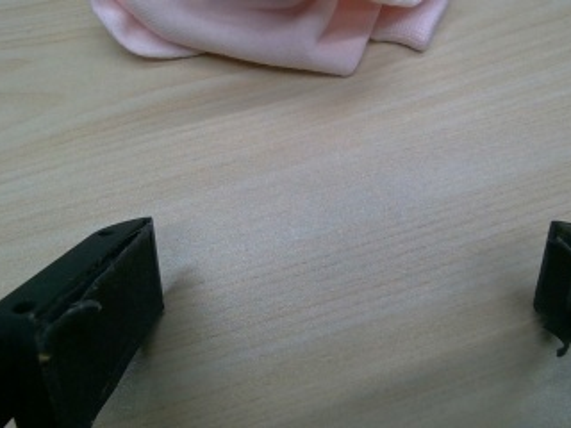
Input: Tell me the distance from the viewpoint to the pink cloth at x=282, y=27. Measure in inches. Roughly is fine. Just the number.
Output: 5
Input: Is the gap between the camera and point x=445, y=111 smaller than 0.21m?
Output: yes
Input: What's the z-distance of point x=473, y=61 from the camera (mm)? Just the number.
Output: 130
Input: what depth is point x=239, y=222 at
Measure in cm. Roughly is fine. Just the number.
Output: 11
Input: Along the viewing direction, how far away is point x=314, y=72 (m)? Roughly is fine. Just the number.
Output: 0.13
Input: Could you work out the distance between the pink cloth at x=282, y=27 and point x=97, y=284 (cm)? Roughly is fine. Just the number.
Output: 10
